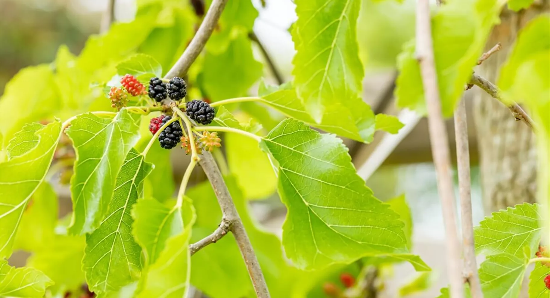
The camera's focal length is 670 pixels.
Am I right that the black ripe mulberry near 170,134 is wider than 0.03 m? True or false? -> False
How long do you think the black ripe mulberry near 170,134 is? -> 0.020 m
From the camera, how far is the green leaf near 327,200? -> 0.389 m
